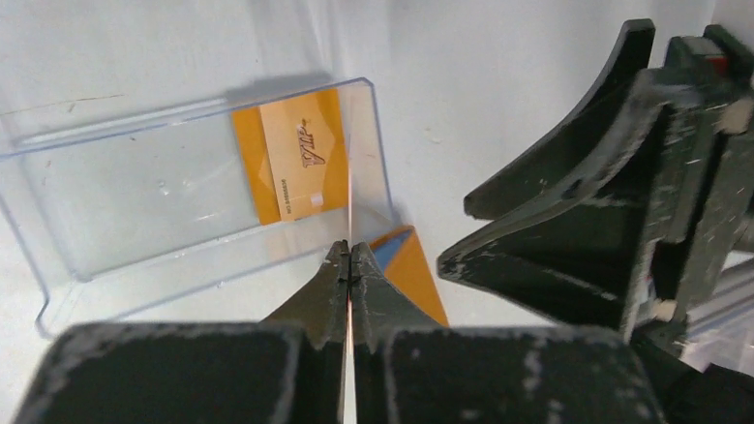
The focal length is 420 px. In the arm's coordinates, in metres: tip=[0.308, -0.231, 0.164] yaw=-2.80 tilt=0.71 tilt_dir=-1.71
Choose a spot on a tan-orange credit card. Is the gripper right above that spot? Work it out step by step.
Tan-orange credit card: pixel (288, 129)
Spot straight below the gripper: (272, 177)
Gap right in the picture ~ 0.014 m
Gap up in the picture ~ 0.032 m
Picture right, in the arm's axes = (cos(yaw), sin(yaw)) = (cos(-2.80), sin(-2.80)) = (-0.942, -0.335)
Picture up, in the arm's axes = (-sin(yaw), cos(yaw)) = (0.335, -0.942)
Move = gap right * picture right + gap up * picture up = 0.014 * (-0.942, -0.335) + 0.032 * (0.335, -0.942) = (-0.002, -0.035) m
Goal = tip + move = (0.308, -0.231) + (-0.002, -0.035) = (0.306, -0.266) m
Length of the move = sqrt((-0.002)**2 + (-0.035)**2) = 0.035 m
Lined up (within 0.02 m)? 0.035 >= 0.02, so no
